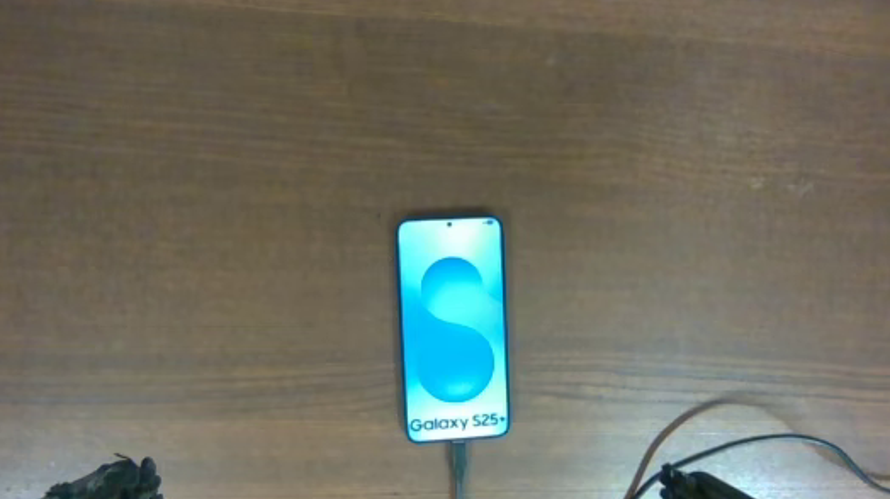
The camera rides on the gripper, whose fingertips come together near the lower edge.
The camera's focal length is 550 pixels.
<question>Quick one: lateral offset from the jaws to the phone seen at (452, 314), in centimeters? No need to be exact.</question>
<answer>right by 2 centimeters</answer>
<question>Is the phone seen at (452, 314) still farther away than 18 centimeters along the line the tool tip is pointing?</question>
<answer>yes</answer>
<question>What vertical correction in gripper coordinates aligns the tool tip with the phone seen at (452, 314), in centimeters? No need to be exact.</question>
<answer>down by 11 centimeters</answer>
